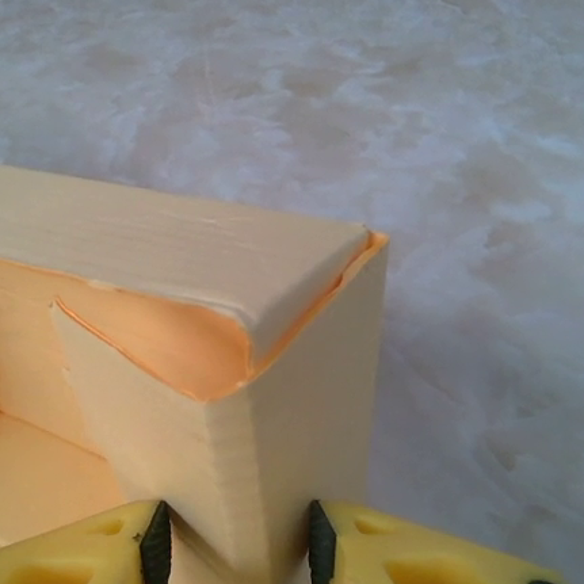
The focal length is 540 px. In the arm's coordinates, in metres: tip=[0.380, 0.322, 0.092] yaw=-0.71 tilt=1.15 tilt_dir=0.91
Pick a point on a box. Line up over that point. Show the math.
Box: pixel (266, 401)
Going straight down, the gripper lands at: (242, 526)
Offset right in the image ≈ 0.006 m
Offset up in the image ≈ 0.005 m
Image right, in the arm's axes = (cos(yaw), sin(yaw)) = (cos(-0.71), sin(-0.71)) = (0.758, -0.652)
Image up, in the arm's axes = (-sin(yaw), cos(yaw)) = (0.652, 0.758)
Move = offset right × image right + offset up × image up = 0.006 × (0.758, -0.652) + 0.005 × (0.652, 0.758) = (0.008, 0.000) m
New position = tip + move = (0.380, 0.322) + (0.008, 0.000) = (0.388, 0.322) m
Length of the move = √(0.008² + 0.000²) = 0.008 m
Already lined up (within 0.02 m)? 0.008 < 0.02, so yes
